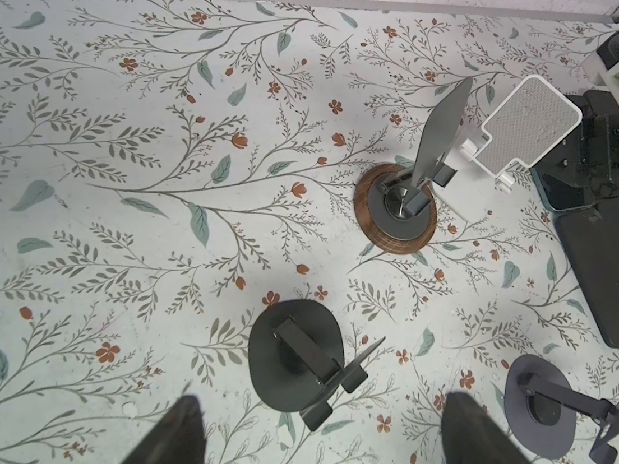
- For this image, determine the depth of pixel (156, 163). [cm]
- around 34.7 centimetres
- If you measured straight from pixel (585, 42) to pixel (324, 172) with a ruler, what would you get, in cm?
- around 53.4 centimetres
- Give me the range from the camera to pixel (324, 172). [cm]
- around 38.6 centimetres
- How much is the distance from pixel (506, 35) to pixel (156, 163), in cm?
- around 51.9 centimetres
- Depth ordering question: pixel (585, 42) in front of pixel (399, 305) relative to the camera?
- nope
- Tell me how far into the scene pixel (64, 316) sits, measured from the camera. [cm]
- around 29.8 centimetres
- Tell me the distance from the viewpoint to pixel (506, 35). [cm]
- around 52.9 centimetres
